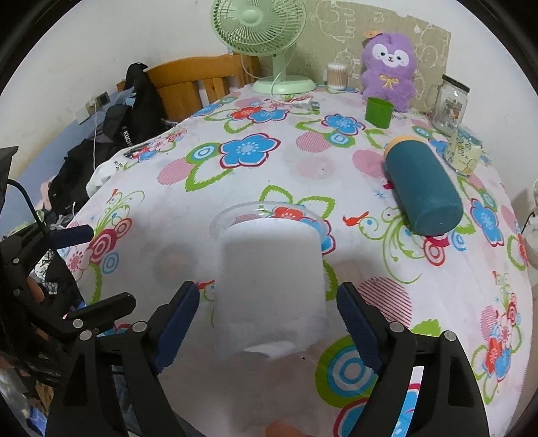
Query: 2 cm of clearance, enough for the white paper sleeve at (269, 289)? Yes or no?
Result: No
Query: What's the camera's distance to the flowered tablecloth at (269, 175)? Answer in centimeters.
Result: 23.6 cm
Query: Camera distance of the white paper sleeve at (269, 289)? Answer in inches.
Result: 3.6 in
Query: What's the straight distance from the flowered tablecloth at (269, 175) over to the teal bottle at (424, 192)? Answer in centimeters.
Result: 16.8 cm
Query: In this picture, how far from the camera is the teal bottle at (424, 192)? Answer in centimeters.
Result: 14.6 cm
